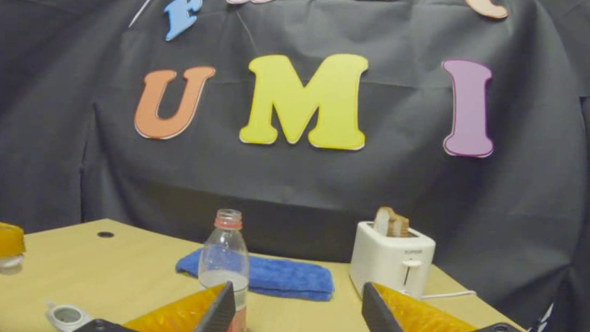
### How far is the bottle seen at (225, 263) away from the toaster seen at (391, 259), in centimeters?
30.2

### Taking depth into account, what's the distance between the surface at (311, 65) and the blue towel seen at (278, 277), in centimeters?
66.4

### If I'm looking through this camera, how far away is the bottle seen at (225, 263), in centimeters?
27.6

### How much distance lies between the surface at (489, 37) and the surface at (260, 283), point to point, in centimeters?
102.3

